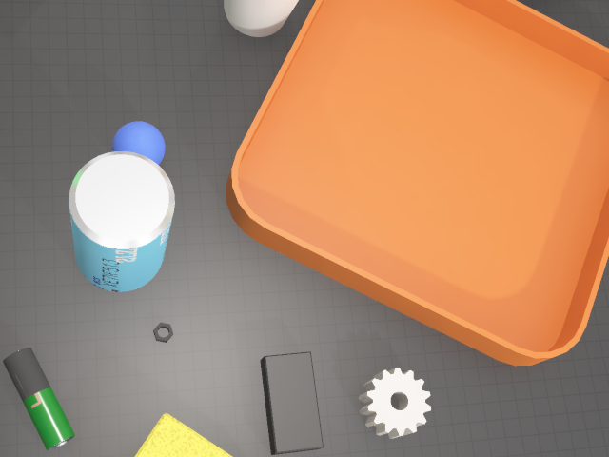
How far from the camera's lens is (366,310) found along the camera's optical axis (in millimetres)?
704

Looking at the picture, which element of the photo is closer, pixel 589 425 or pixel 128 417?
pixel 128 417

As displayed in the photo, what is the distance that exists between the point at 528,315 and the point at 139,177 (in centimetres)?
34.5

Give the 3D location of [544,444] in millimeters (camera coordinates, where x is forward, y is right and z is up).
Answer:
(701, 189, -169)

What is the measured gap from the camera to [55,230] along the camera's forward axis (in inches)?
26.46

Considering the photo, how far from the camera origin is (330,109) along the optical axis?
748 millimetres

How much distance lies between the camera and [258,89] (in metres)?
0.743

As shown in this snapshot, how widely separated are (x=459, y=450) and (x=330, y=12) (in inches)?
15.04

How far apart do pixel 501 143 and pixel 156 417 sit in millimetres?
371

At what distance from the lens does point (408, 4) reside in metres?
0.797

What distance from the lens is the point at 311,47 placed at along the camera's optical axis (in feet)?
2.503

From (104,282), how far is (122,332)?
0.143ft

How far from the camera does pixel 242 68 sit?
0.747 meters

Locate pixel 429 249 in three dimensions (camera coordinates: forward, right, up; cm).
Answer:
(72.8, 10.2, -1.7)

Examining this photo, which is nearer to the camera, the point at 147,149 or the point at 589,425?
the point at 147,149

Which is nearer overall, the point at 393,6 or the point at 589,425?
the point at 589,425

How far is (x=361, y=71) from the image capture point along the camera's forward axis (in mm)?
766
